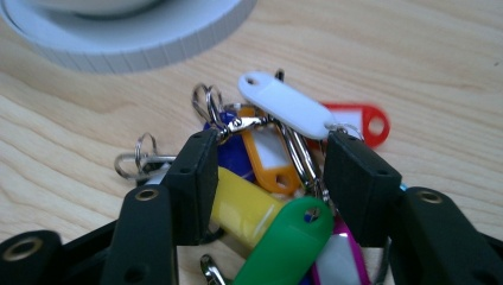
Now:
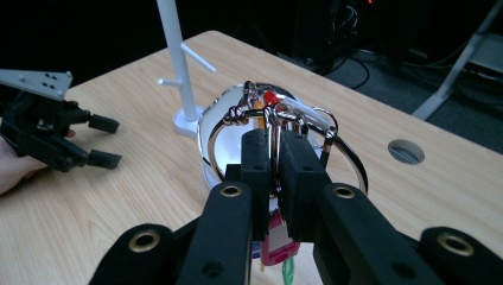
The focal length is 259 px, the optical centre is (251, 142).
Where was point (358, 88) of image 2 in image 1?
out of view
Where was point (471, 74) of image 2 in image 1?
out of view
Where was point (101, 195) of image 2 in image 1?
out of view
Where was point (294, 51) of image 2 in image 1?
out of view
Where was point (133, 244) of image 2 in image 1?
on the gripper
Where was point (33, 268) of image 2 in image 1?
out of view
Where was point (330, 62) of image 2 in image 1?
out of view
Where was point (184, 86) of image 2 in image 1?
out of view
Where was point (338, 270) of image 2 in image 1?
on the gripper
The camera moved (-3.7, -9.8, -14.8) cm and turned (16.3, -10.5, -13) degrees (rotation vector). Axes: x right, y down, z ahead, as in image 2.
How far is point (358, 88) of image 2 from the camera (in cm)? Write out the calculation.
Match in image 1: out of view, so can't triangulate
Depth ≈ 161.1 cm
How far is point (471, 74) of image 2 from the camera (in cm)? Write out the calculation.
Match in image 1: out of view, so can't triangulate
Depth ≈ 164.3 cm
